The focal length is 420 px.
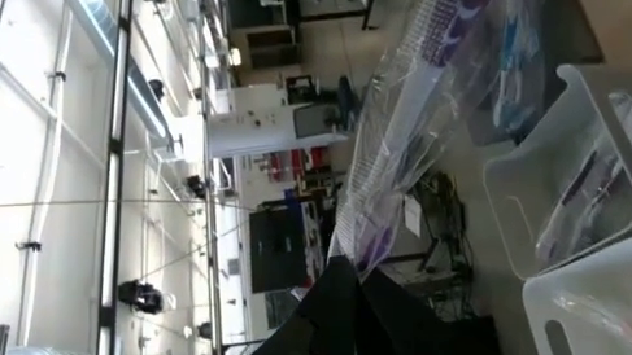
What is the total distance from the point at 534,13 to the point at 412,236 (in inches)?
134.09

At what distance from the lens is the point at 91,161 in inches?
146.43

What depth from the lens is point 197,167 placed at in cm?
485.4

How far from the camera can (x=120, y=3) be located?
3.711 m

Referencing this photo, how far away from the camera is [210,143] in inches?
195.31

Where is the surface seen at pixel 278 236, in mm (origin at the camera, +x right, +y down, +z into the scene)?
(-297, 468, 3299)

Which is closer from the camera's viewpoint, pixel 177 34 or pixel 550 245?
pixel 550 245

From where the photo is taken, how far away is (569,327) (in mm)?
404

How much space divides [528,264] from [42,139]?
366.9cm

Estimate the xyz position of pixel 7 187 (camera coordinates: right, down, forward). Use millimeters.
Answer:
(-2101, 67, 2818)

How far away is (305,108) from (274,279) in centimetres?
221.0

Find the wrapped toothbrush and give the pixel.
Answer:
[351, 246]

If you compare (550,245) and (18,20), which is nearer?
(550,245)

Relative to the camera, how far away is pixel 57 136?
332.4cm

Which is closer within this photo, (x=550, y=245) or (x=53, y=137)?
(x=550, y=245)

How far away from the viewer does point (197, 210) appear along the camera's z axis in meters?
4.787

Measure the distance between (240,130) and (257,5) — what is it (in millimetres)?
1475

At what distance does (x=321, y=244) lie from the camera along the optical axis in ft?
10.855
